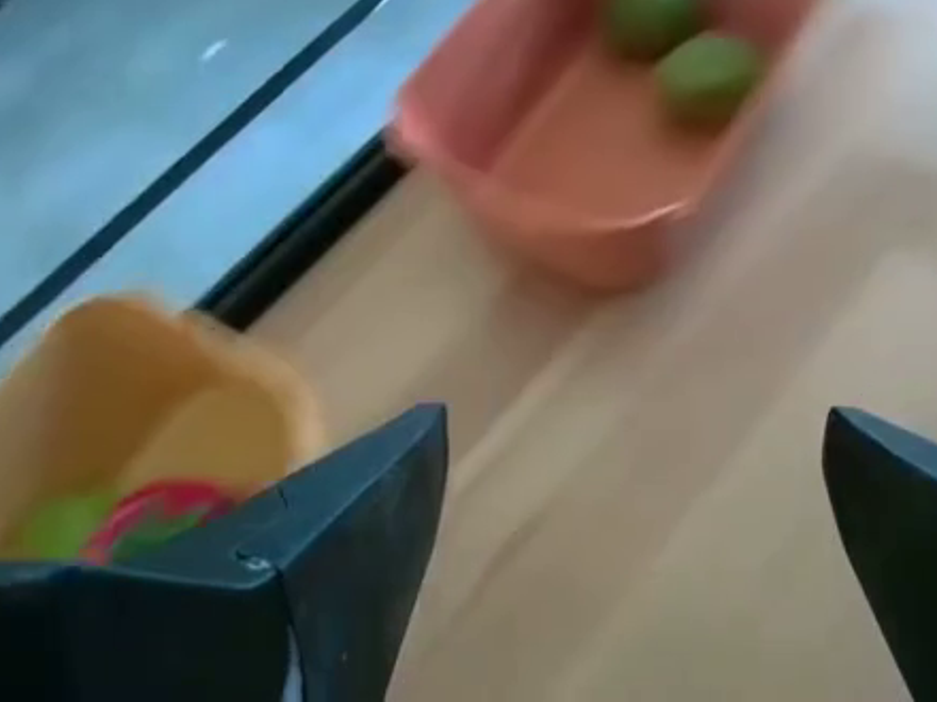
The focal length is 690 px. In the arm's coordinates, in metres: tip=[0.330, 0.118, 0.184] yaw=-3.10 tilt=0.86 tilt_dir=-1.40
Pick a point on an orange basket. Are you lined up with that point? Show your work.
Orange basket: pixel (556, 160)
Where the gripper would land, going straight down: (660, 603)
Offset right in the picture: about -0.041 m
Offset up in the picture: about 0.226 m
Picture right, in the arm's axes = (cos(yaw), sin(yaw)) = (cos(-3.10), sin(-3.10)) = (-0.999, -0.042)
Picture up, in the arm's axes = (-sin(yaw), cos(yaw)) = (0.042, -0.999)
Move = offset right * picture right + offset up * picture up = -0.041 * (-0.999, -0.042) + 0.226 * (0.042, -0.999) = (0.050, -0.224) m
Goal = tip + move = (0.330, 0.118) + (0.050, -0.224) = (0.380, -0.106) m
Length of the move = sqrt(0.050^2 + (-0.224)^2) = 0.230 m
Lined up (within 0.02 m)? 0.230 >= 0.02, so no
